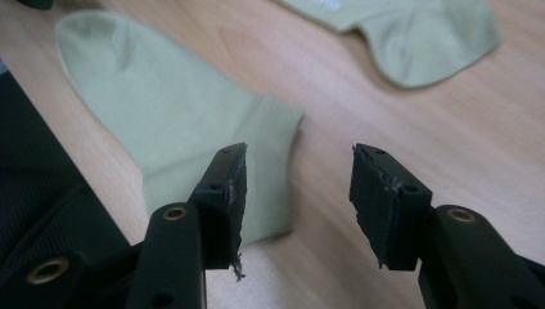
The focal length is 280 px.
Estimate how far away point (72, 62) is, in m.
0.195
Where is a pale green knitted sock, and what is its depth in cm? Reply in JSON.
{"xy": [171, 107], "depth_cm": 16.8}
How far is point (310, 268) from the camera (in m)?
0.135
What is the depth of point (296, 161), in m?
0.152
